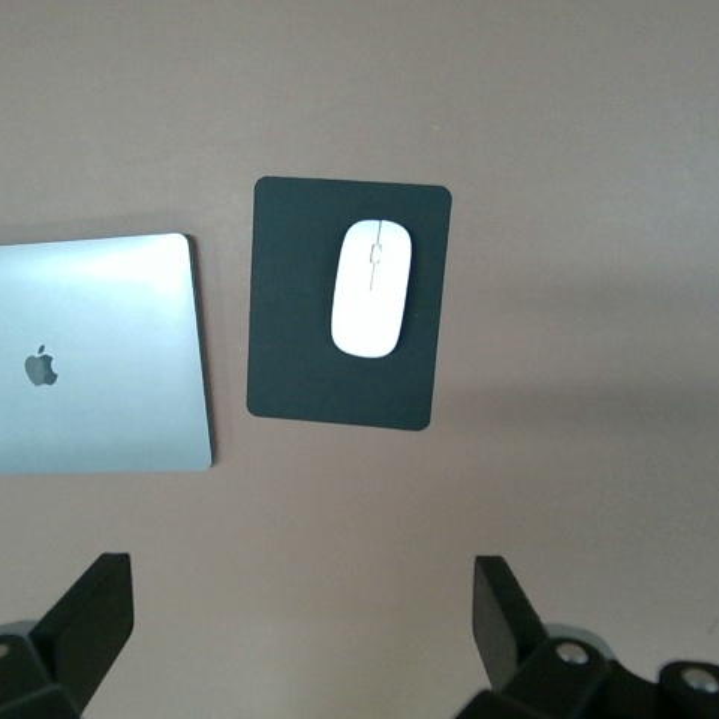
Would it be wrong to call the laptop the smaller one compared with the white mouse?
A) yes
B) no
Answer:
A
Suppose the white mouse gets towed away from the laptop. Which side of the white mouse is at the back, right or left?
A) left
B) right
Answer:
A
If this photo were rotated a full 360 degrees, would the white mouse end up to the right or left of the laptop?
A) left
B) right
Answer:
B
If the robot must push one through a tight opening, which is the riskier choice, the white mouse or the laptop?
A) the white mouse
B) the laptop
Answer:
B
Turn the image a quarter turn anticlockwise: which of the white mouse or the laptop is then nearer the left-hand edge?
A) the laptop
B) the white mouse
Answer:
B
